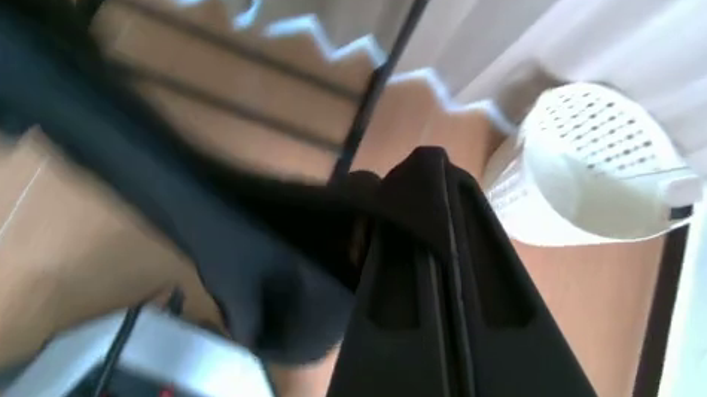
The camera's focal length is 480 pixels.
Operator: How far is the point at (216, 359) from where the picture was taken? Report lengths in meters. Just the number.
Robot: 0.959
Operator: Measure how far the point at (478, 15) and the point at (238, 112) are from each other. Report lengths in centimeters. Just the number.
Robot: 66.0
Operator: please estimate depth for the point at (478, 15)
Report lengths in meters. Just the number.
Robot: 1.110
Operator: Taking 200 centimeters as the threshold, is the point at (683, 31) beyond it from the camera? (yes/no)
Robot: No
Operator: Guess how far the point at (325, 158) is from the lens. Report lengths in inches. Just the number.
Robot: 52.6
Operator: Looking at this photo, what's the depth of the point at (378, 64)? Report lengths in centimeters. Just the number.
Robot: 140.9
